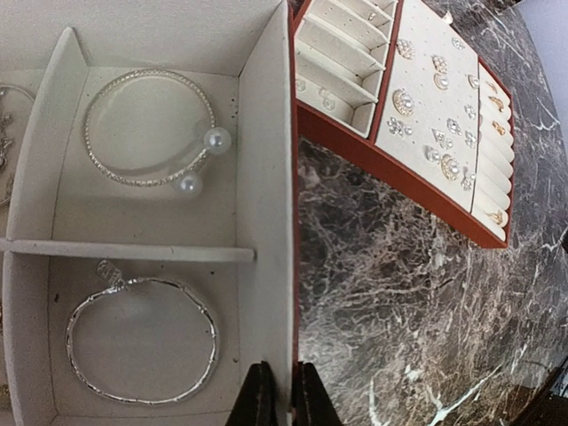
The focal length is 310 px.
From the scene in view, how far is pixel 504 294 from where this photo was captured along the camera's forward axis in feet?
0.729

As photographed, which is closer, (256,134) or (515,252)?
(256,134)

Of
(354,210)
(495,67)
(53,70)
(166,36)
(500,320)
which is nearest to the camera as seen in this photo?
(53,70)

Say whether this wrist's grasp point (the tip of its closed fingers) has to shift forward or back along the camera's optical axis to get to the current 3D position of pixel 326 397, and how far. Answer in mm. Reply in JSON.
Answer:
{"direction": "back", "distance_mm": 23}

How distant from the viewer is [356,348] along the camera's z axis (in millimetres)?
157

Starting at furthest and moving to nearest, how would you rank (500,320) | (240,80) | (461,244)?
1. (500,320)
2. (461,244)
3. (240,80)

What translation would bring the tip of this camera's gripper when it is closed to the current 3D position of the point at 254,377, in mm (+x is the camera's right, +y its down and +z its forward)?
(-9, -6, -12)

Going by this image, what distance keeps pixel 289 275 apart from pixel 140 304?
74mm

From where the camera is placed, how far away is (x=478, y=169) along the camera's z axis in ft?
0.584

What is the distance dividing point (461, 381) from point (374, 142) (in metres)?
0.208

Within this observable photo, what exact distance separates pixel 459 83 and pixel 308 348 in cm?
20.3

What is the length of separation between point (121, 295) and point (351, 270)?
115mm

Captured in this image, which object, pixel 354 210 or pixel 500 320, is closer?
pixel 354 210

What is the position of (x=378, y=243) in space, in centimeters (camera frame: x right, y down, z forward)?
(5.8, 1.7, 16.7)

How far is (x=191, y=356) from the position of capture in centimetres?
12.0

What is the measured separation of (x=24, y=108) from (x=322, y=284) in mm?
173

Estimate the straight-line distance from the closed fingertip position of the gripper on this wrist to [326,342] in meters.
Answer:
0.064

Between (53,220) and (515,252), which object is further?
(515,252)

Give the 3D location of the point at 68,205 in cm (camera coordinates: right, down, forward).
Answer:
(-8.7, -0.4, 10.8)

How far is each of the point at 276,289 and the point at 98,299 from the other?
3.13 inches

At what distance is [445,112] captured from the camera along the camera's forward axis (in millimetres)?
168

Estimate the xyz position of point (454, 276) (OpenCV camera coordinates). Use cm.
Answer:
(12.9, 4.5, 19.2)

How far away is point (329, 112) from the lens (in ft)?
0.494

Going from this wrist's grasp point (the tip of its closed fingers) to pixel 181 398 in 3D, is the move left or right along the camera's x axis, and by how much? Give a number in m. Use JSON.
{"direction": "left", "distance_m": 0.046}

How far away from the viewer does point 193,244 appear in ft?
0.410

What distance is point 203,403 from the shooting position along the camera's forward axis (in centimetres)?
12.0

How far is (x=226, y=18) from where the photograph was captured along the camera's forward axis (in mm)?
99
